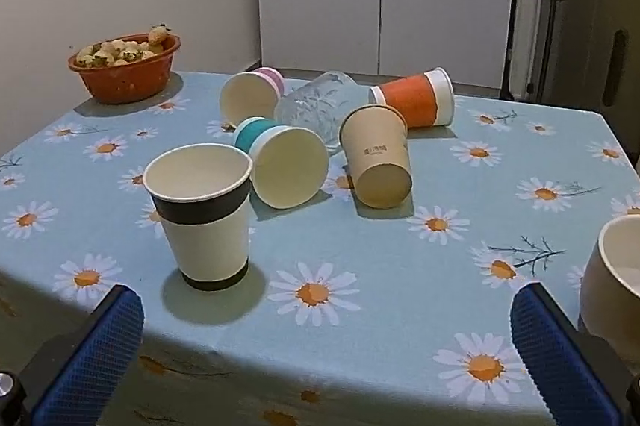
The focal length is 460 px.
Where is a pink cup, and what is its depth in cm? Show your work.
Location: (250, 95)
Opposite edges: (220, 101), (285, 88)
Span in pixels = √((285 - 220)² + (101 - 88)²) = 66 px
Actual span ≈ 8.1 cm
Depth = focal length × actual span / span in pixels = 460 × 8.1 / 66 = 56.5 cm
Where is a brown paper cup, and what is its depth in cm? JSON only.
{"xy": [377, 154], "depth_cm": 39.8}
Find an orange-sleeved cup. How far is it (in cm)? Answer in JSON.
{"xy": [416, 98], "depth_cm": 52.2}
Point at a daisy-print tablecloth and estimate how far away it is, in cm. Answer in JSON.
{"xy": [390, 265], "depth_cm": 34.9}
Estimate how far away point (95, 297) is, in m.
0.311
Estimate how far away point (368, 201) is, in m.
0.411
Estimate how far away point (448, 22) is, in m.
1.653
